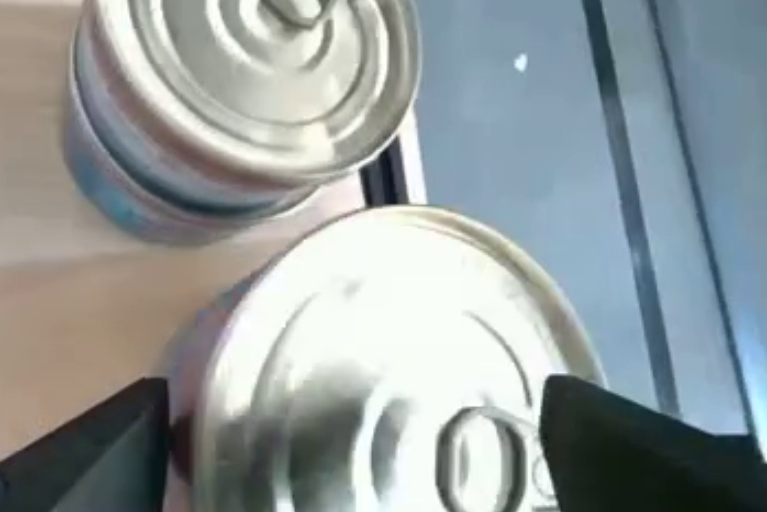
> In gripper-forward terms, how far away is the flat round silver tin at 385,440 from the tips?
1.3 cm
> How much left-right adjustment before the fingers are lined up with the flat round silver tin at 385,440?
right 0.5 cm
